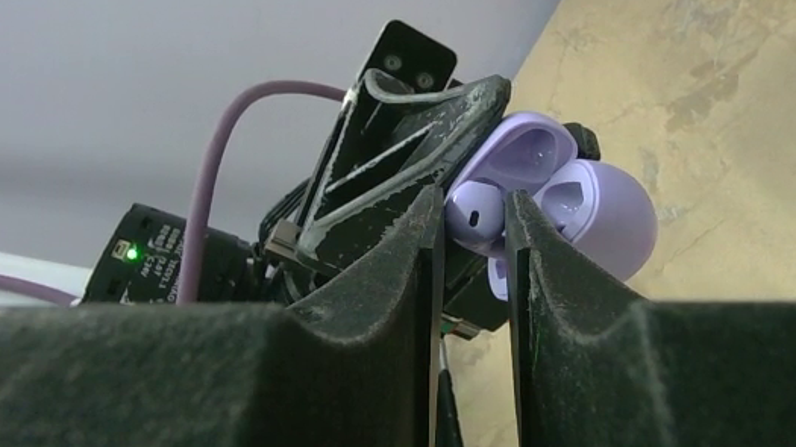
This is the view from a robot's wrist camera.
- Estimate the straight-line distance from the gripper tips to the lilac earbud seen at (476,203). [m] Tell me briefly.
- 0.005 meters.
